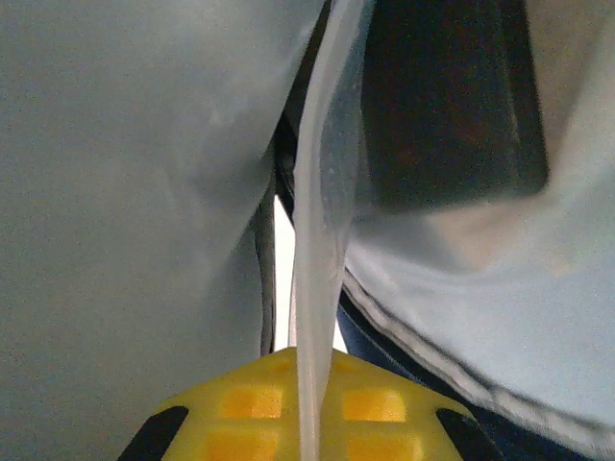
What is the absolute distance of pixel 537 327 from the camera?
0.15 metres

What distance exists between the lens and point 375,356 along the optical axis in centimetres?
20.0

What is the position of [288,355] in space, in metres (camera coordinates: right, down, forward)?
(-0.003, 0.028, 0.084)

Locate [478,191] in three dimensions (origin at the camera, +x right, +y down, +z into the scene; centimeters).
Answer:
(6.2, -1.3, 13.4)

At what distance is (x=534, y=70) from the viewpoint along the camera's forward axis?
0.12 metres

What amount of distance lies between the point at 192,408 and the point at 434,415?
0.04m

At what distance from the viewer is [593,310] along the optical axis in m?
0.13

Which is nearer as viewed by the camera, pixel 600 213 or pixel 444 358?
pixel 600 213

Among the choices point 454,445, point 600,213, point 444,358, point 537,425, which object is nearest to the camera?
point 454,445

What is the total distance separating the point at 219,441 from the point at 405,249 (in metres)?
0.14

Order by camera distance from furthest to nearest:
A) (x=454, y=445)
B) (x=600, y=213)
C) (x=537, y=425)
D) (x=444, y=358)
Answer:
1. (x=444, y=358)
2. (x=537, y=425)
3. (x=600, y=213)
4. (x=454, y=445)

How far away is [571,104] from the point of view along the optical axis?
120 millimetres

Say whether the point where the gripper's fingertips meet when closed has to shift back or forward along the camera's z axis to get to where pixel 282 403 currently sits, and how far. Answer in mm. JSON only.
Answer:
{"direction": "back", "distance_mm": 24}

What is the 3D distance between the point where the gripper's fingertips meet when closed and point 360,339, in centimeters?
11.8

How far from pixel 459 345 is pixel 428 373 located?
0.067 feet

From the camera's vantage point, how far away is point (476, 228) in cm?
15.6

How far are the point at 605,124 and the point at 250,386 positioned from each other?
0.420ft

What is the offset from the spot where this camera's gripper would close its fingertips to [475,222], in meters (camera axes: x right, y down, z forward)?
(0.069, -0.037, 0.061)

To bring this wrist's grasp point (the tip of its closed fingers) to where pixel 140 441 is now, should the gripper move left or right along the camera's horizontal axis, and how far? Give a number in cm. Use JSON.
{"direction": "left", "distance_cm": 2.5}

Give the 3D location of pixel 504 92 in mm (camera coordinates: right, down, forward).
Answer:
(65, -44, 120)

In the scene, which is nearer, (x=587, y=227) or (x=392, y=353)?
(x=587, y=227)

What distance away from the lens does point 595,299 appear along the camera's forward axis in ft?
0.42

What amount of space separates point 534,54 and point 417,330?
0.431ft

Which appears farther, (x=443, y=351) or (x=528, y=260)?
(x=443, y=351)

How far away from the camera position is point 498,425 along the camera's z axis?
0.16m

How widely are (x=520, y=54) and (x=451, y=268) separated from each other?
9.0 cm

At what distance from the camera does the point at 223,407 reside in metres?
0.07
